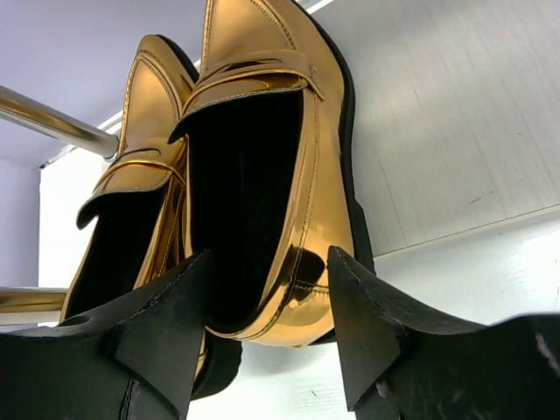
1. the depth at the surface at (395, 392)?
About 65 millimetres.
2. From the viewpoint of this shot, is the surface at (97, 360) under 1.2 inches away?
Nope.
